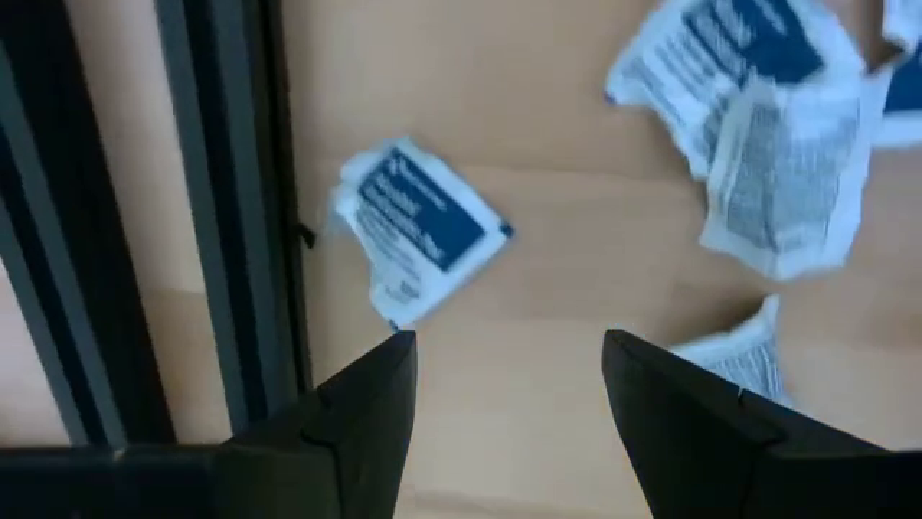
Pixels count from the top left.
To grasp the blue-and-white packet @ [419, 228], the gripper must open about 4.8cm.
